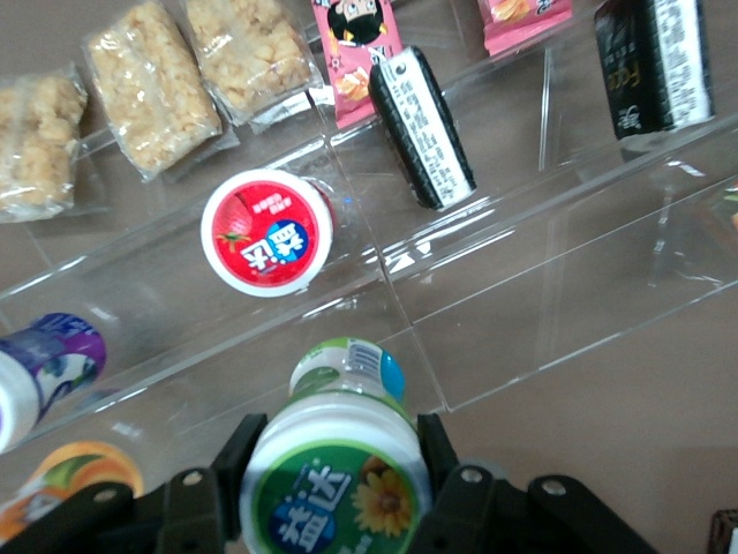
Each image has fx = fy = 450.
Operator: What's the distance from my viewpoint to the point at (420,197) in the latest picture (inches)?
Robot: 8.8 inches
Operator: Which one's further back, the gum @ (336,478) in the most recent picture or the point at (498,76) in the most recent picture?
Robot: the point at (498,76) in the most recent picture
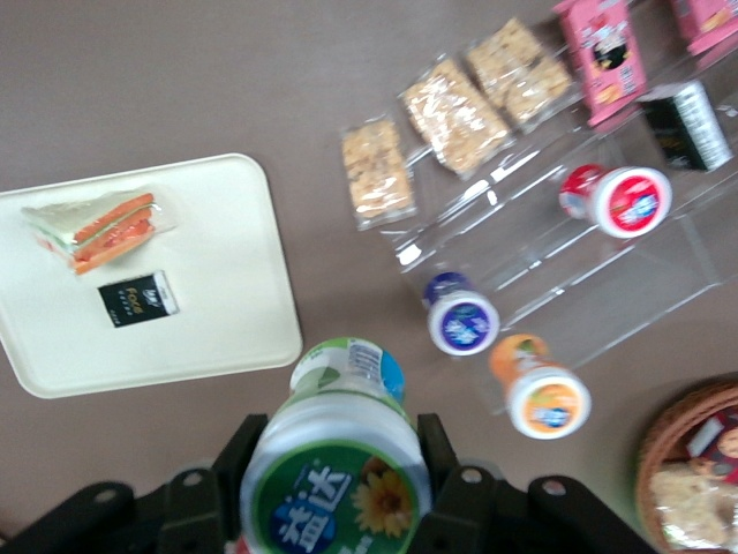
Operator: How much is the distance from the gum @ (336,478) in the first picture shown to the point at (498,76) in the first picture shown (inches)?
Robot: 12.5 inches
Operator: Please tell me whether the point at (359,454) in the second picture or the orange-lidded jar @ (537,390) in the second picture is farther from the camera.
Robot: the orange-lidded jar @ (537,390) in the second picture
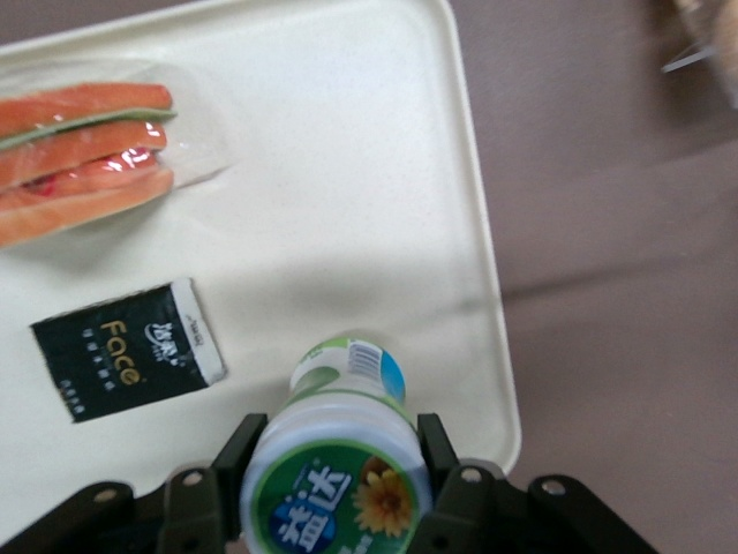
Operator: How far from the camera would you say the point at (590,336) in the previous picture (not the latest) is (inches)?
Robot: 22.0 inches
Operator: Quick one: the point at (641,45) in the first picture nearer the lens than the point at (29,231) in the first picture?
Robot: yes
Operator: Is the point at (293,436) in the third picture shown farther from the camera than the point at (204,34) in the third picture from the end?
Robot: no
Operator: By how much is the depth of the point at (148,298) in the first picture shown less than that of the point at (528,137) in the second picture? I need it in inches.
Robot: 5.2 inches
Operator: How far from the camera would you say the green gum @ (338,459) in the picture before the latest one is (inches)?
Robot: 4.6 inches
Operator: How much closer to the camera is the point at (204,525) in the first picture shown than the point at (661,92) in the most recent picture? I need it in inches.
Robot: 5.1 inches
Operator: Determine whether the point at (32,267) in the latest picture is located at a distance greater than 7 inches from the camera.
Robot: yes
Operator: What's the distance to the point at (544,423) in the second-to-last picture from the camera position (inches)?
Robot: 13.0 inches
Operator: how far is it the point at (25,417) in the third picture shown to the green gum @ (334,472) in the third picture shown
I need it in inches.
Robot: 8.8 inches
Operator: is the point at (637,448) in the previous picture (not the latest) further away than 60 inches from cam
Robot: no
